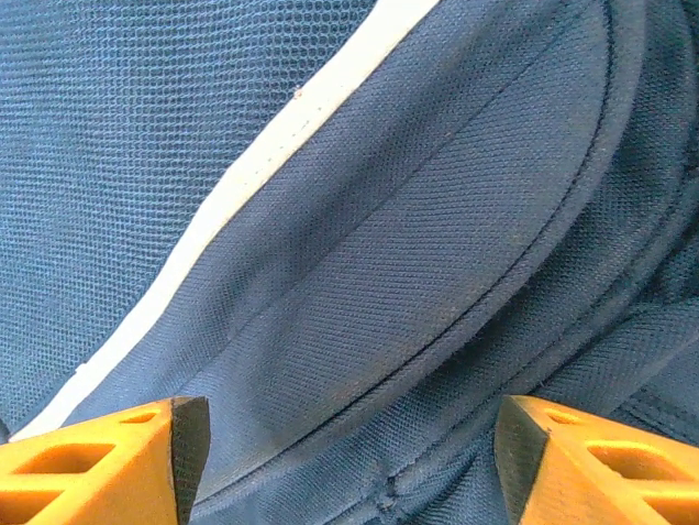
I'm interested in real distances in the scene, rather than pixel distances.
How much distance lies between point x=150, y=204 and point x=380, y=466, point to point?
The distance is about 3.4in.

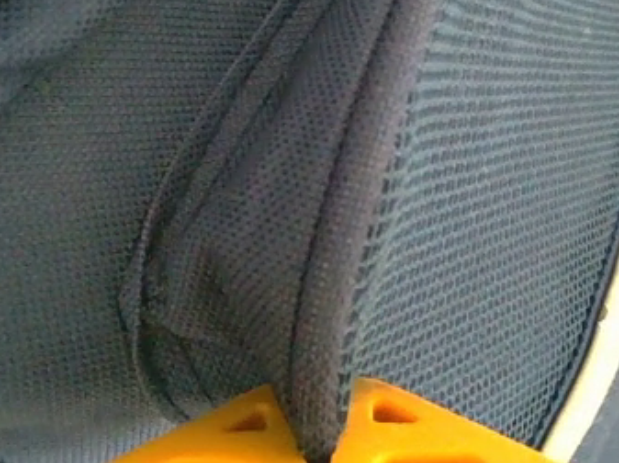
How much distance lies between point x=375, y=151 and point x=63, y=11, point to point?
The distance is about 1.9in.

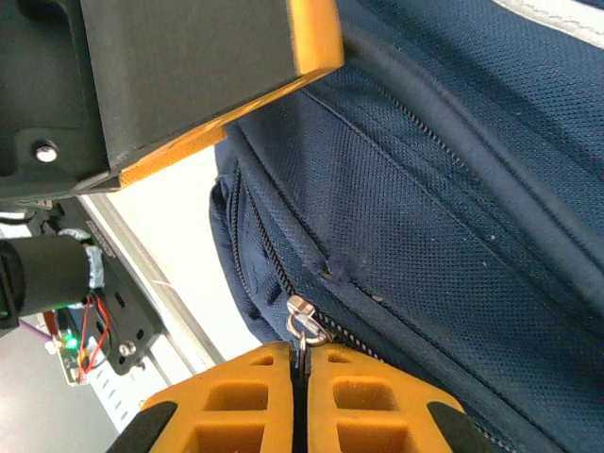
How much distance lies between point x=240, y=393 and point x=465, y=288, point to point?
The distance is about 2.2in.

